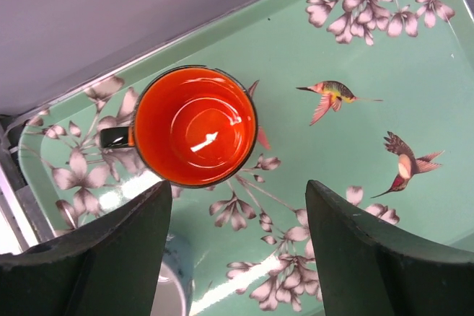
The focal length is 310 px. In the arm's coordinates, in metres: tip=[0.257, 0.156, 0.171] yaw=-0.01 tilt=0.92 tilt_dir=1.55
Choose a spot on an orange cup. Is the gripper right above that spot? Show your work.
Orange cup: at (193, 125)
Where the gripper would land: (236, 175)
Error right in the picture: about -0.041 m
Error up in the picture: about 0.048 m
Picture right, in the arm's axes = (cos(yaw), sin(yaw)) = (cos(-0.01), sin(-0.01)) = (1.000, -0.010)
Picture up, in the arm's axes = (-sin(yaw), cos(yaw)) = (0.010, 1.000)
Move = error right * picture right + error up * picture up = -0.041 * (1.000, -0.010) + 0.048 * (0.010, 1.000) = (-0.041, 0.048) m
New position = tip + move = (0.257, 0.156) + (-0.041, 0.048) = (0.216, 0.204) m
Length of the move = sqrt((-0.041)^2 + 0.048^2) = 0.063 m
Lined up (within 0.02 m)? 0.063 >= 0.02, so no
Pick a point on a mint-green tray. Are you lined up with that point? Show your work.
Mint-green tray: at (436, 120)
Where the gripper would land: (236, 175)
Error right in the picture: about 0.197 m
Error up in the picture: about 0.055 m
Picture right, in the arm's axes = (cos(yaw), sin(yaw)) = (cos(-0.01), sin(-0.01)) = (1.000, -0.010)
Picture up, in the arm's axes = (-sin(yaw), cos(yaw)) = (0.010, 1.000)
Move = error right * picture right + error up * picture up = 0.197 * (1.000, -0.010) + 0.055 * (0.010, 1.000) = (0.198, 0.053) m
New position = tip + move = (0.257, 0.156) + (0.198, 0.053) = (0.455, 0.209) m
Length of the move = sqrt(0.198^2 + 0.053^2) = 0.205 m
Lined up (within 0.02 m)? 0.205 >= 0.02, so no
